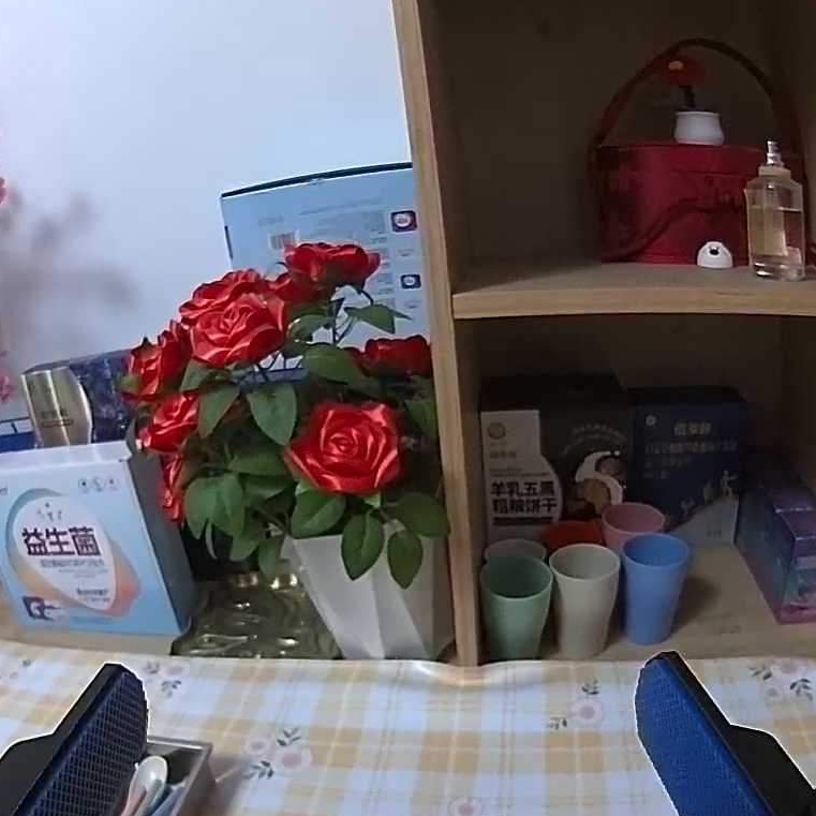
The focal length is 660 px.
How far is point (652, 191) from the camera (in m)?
0.592
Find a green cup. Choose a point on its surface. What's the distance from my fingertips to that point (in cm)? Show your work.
Where the fingertips would meet: at (390, 679), depth ≈ 12.9 cm
Green cup: at (512, 585), depth ≈ 65.1 cm
Forward = object depth − fingertip depth = 65.1 − 12.9 = 52.2 cm
Right of the fingertips ≈ 12.6 cm
Down from the fingertips ≈ 5.3 cm
Straight-line distance = √(forward² + right² + down²) = √(52.2² + 12.6² + 5.3²) = 54.0 cm
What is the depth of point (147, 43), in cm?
74.0
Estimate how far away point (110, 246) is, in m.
0.886
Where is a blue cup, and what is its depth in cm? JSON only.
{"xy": [654, 561], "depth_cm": 66.3}
